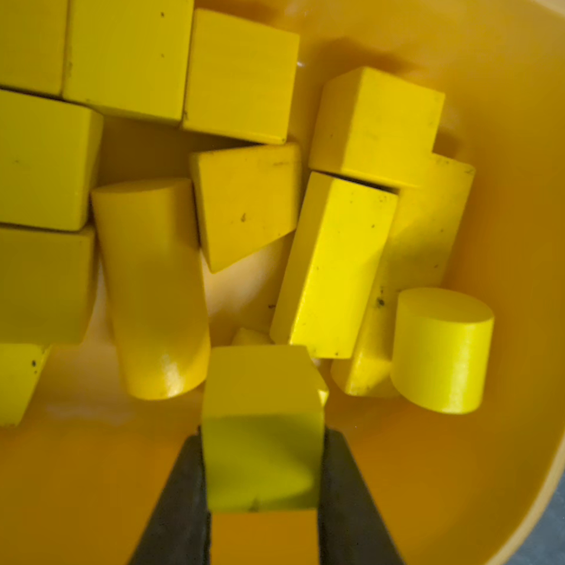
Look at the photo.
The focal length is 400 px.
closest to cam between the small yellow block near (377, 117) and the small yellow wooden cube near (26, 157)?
the small yellow wooden cube
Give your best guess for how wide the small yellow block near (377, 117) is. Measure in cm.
~3.7 cm
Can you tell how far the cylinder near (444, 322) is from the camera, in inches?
~4.8 in
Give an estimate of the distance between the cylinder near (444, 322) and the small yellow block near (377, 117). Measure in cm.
~6.2 cm
